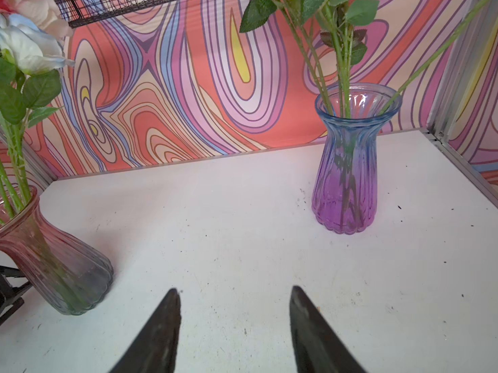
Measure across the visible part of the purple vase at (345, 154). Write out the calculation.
Actual size ~ 23.1 cm
Edge pixels: (328, 229), (363, 83)
Size in the image = sqrt((363 - 328)**2 + (229 - 83)**2) = 150 px
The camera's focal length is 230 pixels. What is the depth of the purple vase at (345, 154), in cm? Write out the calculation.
Distance = focal length * actual size / size in the image = 230 * 23.1 / 150 = 35.4 cm
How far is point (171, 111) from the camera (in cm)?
63.4
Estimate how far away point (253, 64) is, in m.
0.543
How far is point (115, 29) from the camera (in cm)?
52.8
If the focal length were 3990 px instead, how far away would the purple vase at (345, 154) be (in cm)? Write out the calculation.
Distance = focal length * actual size / size in the image = 3990 * 23.1 / 150 = 614.5 cm
